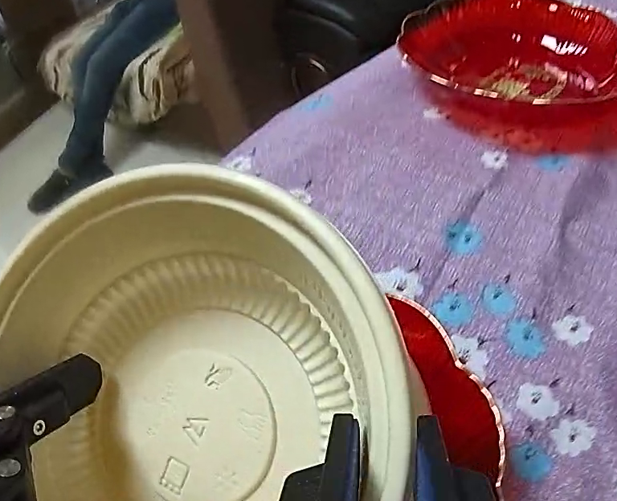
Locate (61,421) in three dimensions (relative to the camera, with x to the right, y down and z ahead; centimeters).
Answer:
(-8.0, 5.1, 13.6)

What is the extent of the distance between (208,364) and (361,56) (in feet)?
3.794

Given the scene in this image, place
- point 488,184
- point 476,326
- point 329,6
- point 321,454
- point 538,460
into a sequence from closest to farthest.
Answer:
point 321,454 < point 538,460 < point 476,326 < point 488,184 < point 329,6

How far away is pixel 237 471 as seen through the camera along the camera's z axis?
15.0cm

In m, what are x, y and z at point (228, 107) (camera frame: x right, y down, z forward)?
(-0.246, -0.429, 1.435)

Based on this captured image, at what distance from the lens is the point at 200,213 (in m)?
0.154

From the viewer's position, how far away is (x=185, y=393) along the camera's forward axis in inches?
6.57

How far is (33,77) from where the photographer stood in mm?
2530

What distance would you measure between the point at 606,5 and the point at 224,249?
0.542 m

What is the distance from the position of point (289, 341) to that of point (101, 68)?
1773 millimetres

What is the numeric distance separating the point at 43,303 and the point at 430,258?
198 millimetres

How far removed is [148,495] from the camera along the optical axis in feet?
0.506

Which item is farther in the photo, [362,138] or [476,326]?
[362,138]

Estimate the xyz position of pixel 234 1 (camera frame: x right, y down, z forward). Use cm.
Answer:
(-21.0, -65.0, 116.5)

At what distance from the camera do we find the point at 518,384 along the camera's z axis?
212 millimetres

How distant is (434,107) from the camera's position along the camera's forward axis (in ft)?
1.181

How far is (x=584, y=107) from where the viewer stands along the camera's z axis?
289 millimetres

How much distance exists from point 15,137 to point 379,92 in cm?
287.9

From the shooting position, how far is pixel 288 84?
1.444 meters

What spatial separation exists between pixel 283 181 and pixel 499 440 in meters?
0.224

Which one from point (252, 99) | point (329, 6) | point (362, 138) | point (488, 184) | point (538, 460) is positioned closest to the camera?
point (538, 460)

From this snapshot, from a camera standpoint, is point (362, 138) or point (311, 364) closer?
point (311, 364)

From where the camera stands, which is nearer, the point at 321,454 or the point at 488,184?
the point at 321,454
